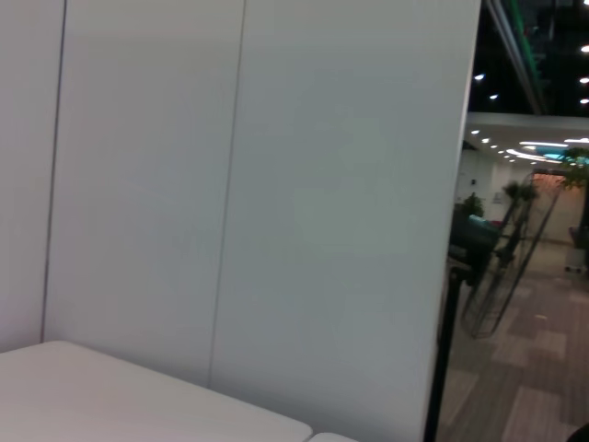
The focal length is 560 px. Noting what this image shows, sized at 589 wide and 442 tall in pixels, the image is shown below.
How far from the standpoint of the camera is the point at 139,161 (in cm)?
107.2

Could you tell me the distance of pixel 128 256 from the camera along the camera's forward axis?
1096mm

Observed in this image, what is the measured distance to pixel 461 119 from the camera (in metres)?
0.834

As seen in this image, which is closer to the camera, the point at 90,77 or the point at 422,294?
the point at 422,294

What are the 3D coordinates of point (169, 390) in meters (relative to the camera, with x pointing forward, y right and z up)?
(0.988, -0.207, -0.292)

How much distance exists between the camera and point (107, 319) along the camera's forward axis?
1125mm

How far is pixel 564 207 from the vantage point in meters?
5.686

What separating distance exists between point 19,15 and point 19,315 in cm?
57.3

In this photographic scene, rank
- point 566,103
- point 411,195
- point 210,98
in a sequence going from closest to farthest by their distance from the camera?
1. point 411,195
2. point 210,98
3. point 566,103

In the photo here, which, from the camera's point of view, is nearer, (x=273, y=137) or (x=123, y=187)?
(x=273, y=137)

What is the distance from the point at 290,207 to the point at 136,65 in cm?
41.1

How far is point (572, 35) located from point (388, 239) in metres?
6.320

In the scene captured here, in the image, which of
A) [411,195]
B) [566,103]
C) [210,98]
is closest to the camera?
[411,195]

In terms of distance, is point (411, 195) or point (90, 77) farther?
point (90, 77)

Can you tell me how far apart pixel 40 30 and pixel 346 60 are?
0.607 metres

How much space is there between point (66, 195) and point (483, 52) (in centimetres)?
562.5

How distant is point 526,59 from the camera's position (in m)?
6.044

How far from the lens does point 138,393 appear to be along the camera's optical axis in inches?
37.96

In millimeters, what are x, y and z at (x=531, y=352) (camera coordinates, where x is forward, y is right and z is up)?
(4132, 1773, -936)

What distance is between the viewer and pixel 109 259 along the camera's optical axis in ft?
3.655

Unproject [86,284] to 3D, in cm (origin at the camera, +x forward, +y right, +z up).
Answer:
(113.8, -40.6, -12.1)

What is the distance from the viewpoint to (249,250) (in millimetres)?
988

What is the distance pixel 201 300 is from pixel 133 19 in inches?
21.30
